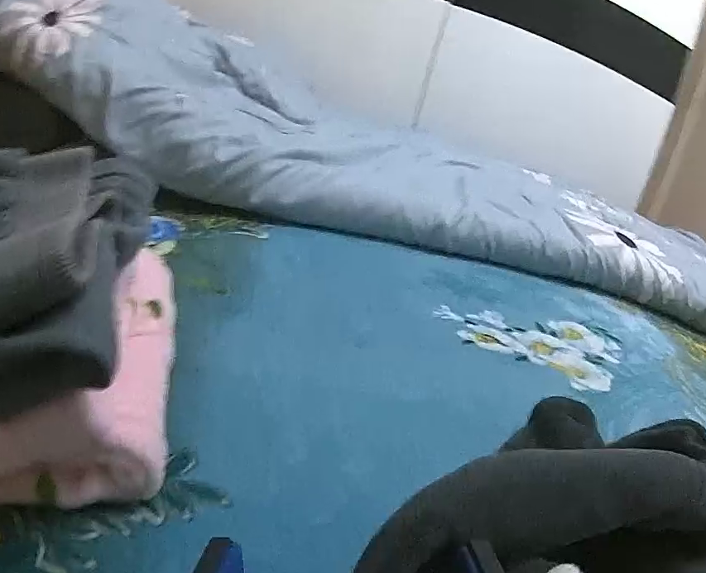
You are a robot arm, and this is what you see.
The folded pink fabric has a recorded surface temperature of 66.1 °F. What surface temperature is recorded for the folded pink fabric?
66.1 °F

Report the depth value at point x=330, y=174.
651 millimeters

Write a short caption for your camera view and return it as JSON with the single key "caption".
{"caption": "Folded fabrics on a teal floral bed cover"}

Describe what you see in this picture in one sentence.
A teal flower-patterned bed cover is spread out with folded grey and pink fabric on the left, a bunched grey-blue floral quilt along the back, and a dark grey piece of fabric at the lower right.

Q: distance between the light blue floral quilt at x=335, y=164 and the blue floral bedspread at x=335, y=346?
380 millimeters

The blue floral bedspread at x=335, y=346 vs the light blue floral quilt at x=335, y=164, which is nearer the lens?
The blue floral bedspread

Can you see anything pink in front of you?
Yes, there is a folded pink fabric item on the left.

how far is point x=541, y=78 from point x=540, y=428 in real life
1823 millimeters

